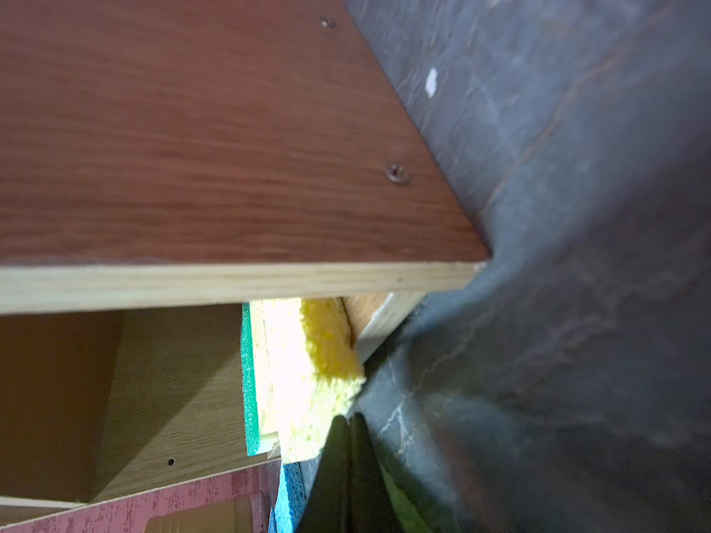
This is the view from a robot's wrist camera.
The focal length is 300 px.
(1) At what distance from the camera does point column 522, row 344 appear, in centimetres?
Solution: ~6.6 centimetres.
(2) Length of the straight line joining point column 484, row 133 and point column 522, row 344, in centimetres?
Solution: ~4.7 centimetres.
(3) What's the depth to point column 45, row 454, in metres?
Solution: ~0.185 metres.
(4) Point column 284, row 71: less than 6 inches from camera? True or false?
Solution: True.
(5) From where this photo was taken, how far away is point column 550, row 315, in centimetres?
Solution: ~6.1 centimetres.
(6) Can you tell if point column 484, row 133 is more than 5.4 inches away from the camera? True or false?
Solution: False.
